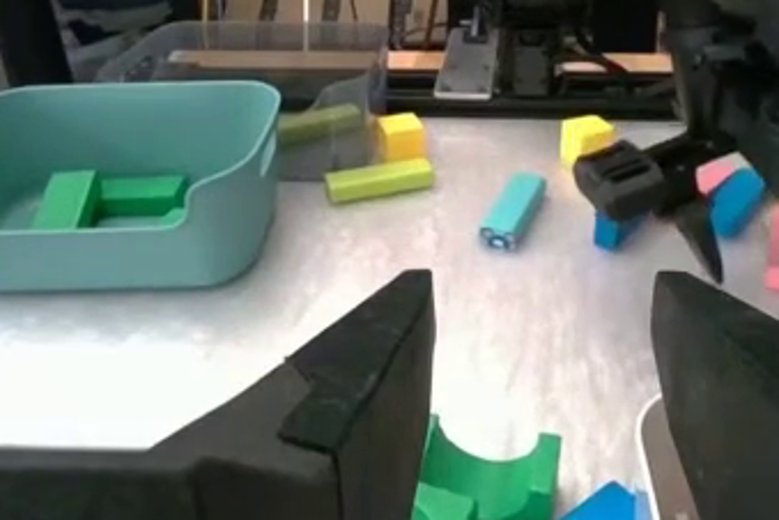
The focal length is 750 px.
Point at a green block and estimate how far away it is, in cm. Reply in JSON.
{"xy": [364, 182], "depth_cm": 51.3}
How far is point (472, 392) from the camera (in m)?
0.360
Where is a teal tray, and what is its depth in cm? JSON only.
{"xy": [189, 127], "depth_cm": 51.1}
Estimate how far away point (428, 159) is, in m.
0.567
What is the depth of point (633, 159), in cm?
37.7
